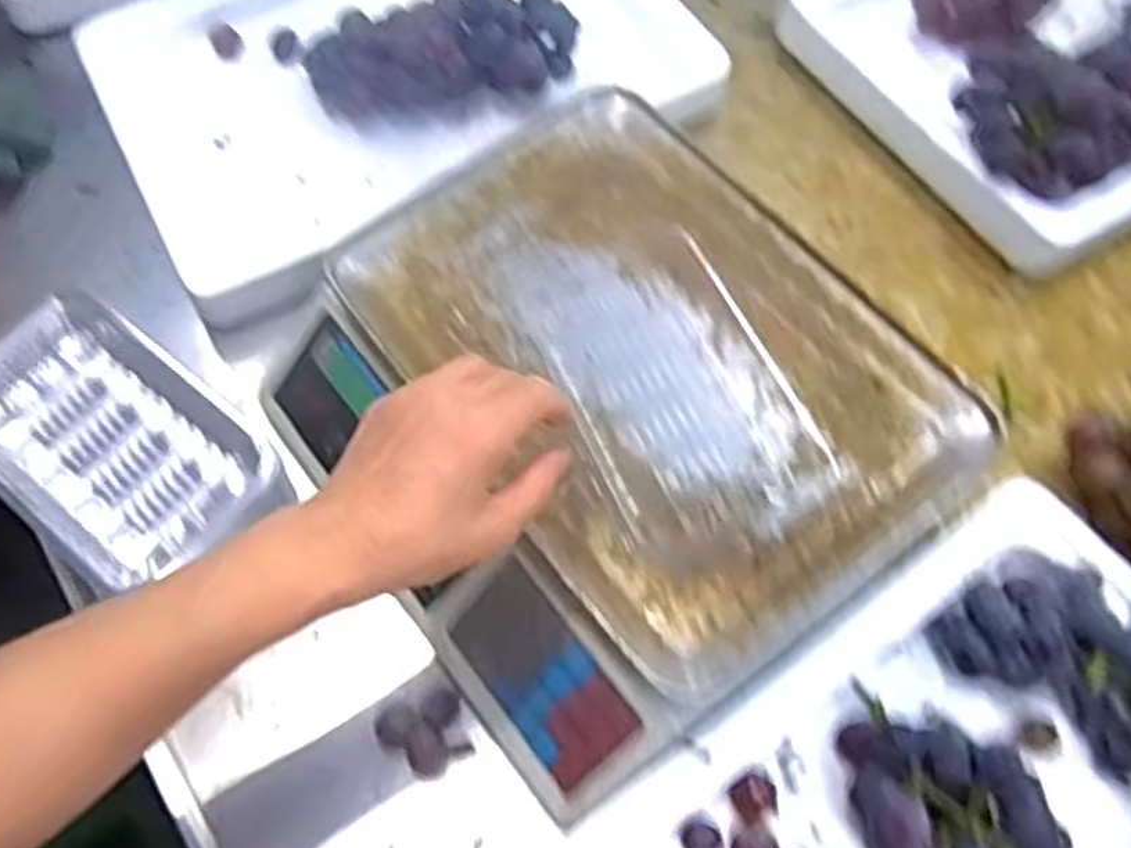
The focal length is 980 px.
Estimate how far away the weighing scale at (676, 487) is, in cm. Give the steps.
Edge pixels: (511, 767), (989, 402)
Actual size: about 35.9 cm
Size in the image = sqrt((989 - 511)^2 + (767 - 402)^2) = 601 px
Distance = focal length * actual size / size in the image = 980 * 35.9 / 601 = 58.5 cm
